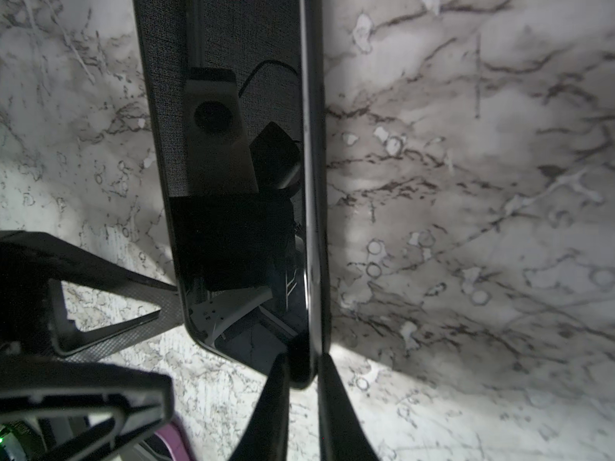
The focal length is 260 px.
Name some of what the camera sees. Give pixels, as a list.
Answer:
- phone [234,179]

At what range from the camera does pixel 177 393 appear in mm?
162

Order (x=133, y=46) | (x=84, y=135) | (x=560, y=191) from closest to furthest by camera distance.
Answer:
(x=560, y=191), (x=133, y=46), (x=84, y=135)

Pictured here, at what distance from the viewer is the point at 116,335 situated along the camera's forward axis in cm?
13.0

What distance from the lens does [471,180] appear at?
2.97 inches

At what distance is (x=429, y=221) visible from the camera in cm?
8.2

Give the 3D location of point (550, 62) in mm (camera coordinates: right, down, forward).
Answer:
(60, -39, 63)

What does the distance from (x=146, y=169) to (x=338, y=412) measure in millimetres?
126

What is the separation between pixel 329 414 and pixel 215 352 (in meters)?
0.074

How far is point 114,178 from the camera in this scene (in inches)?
5.31

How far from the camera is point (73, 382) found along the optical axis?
75mm

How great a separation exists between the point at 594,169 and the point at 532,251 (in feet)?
0.076

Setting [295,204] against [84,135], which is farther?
[84,135]

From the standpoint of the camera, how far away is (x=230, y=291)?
10.6 cm

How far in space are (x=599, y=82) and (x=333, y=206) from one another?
2.85 inches

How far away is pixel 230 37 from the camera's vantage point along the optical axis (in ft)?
0.276

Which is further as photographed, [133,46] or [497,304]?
[133,46]

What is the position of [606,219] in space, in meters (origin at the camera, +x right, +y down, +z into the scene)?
(0.076, -0.003, 0.067)
